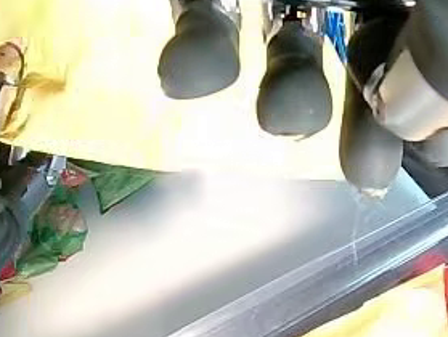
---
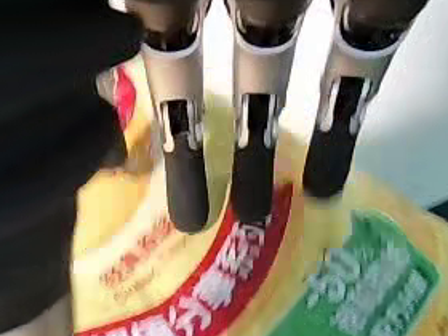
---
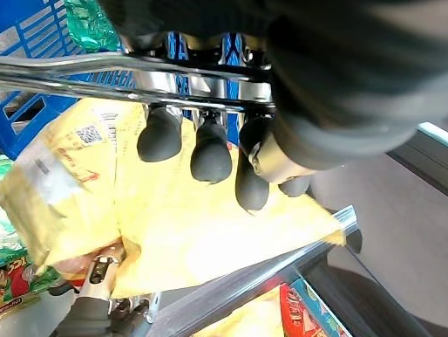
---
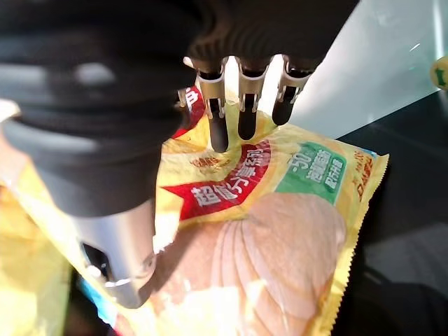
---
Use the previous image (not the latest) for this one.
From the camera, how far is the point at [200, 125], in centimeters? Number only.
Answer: 13.2
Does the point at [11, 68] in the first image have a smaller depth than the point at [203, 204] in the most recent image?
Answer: no
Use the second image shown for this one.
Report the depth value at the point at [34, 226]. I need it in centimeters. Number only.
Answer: 5.7
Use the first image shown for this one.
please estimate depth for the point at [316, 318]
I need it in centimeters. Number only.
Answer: 41.1
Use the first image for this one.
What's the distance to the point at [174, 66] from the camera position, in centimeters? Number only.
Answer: 10.7
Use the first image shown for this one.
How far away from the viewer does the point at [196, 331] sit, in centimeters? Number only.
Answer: 38.0
